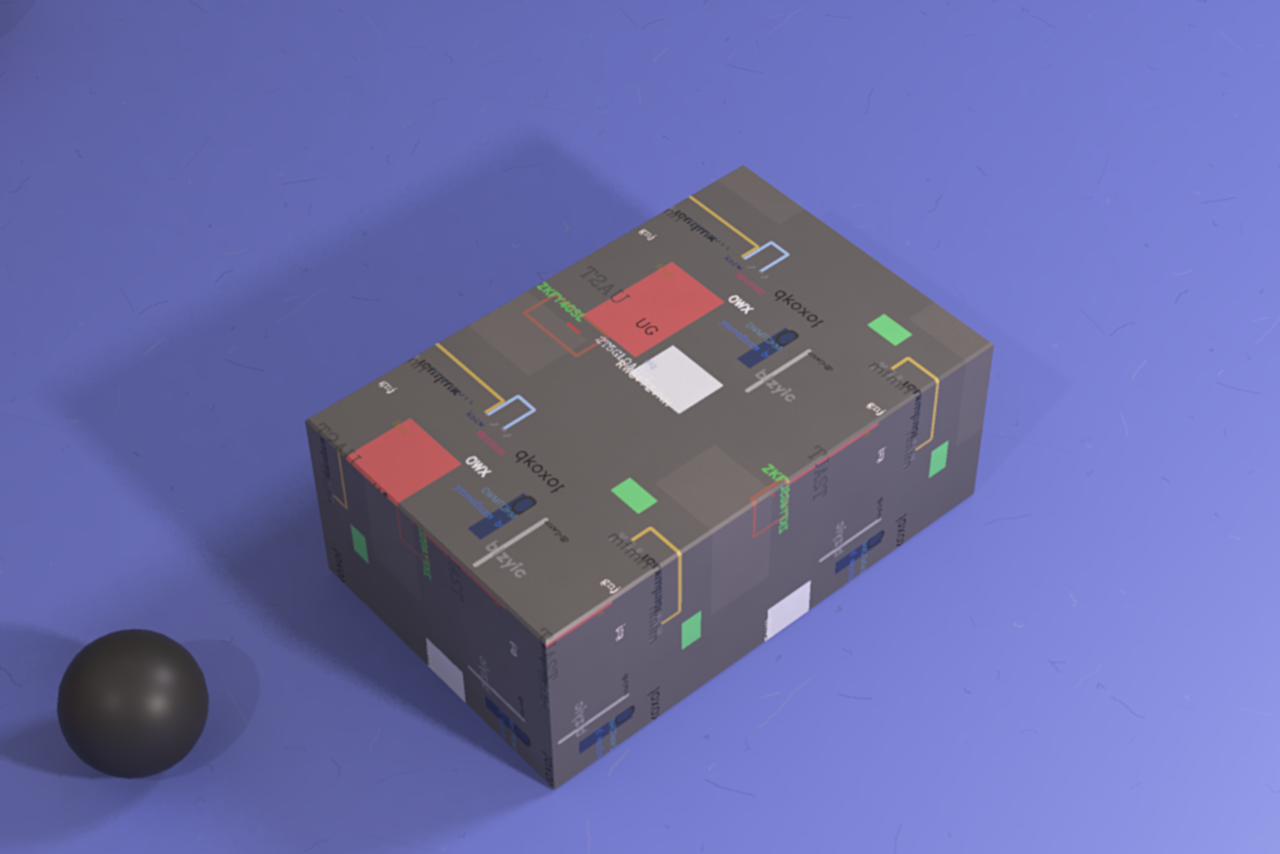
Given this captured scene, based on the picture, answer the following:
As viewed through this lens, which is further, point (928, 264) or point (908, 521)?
point (928, 264)

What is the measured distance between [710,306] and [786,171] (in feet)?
0.497

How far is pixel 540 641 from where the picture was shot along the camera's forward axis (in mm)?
599

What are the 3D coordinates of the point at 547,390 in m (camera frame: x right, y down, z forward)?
(-0.025, -0.010, 0.658)

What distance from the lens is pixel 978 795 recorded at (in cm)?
64.1

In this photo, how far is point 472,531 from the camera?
2.043 feet

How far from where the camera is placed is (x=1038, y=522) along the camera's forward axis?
708 mm

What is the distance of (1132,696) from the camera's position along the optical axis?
0.663 metres

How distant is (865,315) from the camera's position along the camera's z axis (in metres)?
0.677

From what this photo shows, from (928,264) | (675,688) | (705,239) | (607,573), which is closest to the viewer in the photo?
(607,573)

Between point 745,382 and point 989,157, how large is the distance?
0.204 meters

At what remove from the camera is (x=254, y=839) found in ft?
2.079

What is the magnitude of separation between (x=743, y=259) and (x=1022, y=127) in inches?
7.19

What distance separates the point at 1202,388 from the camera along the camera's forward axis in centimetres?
74.5

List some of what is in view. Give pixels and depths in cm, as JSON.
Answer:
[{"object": "ball", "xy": [132, 703], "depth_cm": 62.1}]

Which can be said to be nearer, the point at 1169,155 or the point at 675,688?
the point at 675,688

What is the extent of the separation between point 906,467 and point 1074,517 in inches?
2.55

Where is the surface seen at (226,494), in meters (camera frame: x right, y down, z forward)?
(-0.124, 0.020, 0.719)
